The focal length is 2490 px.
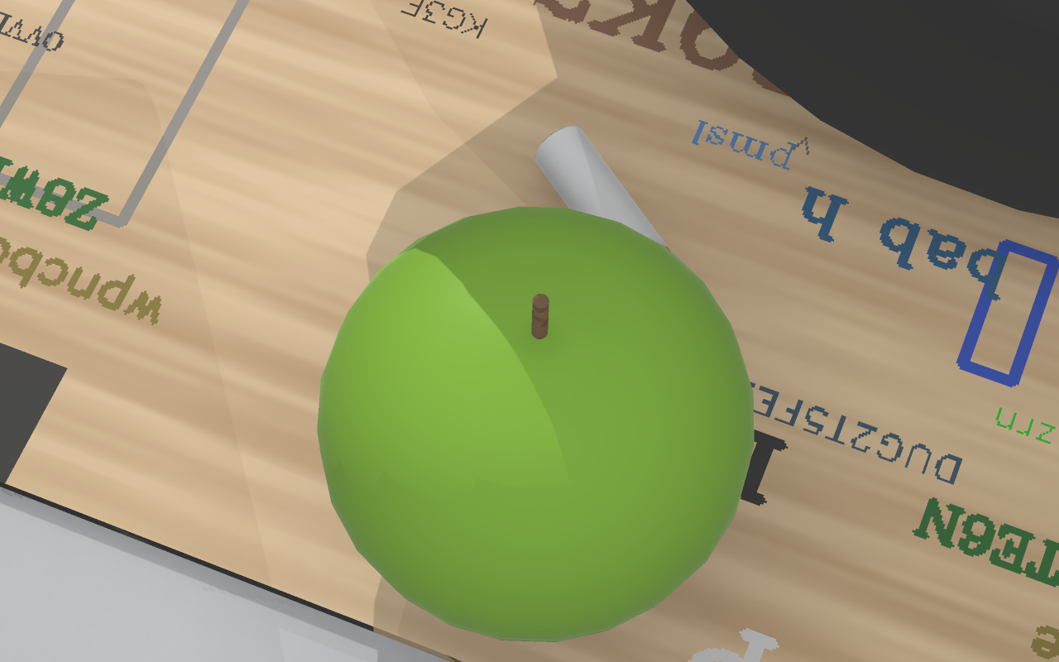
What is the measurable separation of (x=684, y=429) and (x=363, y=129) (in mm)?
119

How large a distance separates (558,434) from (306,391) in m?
0.09

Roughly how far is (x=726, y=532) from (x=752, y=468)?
0.01 m

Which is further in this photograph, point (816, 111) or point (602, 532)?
point (816, 111)

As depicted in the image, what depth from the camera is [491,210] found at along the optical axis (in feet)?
1.53

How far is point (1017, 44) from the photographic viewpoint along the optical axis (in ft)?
1.56

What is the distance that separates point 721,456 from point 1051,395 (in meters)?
0.09

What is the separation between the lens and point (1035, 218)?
46.7 cm

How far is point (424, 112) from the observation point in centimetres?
47.6

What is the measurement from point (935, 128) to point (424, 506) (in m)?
0.14

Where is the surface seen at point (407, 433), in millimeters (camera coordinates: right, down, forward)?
(-19, 16, 381)

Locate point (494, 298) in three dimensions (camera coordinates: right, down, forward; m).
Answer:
(-0.005, -0.005, 0.384)

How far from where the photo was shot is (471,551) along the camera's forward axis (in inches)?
15.01

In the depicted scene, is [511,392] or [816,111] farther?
[816,111]

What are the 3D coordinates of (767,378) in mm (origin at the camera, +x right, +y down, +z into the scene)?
(43, 9, 451)

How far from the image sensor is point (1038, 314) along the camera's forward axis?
1.502 feet

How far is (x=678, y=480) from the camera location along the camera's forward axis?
1.256 ft

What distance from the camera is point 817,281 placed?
460 mm

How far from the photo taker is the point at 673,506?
0.38 metres

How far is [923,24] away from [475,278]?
0.13 meters
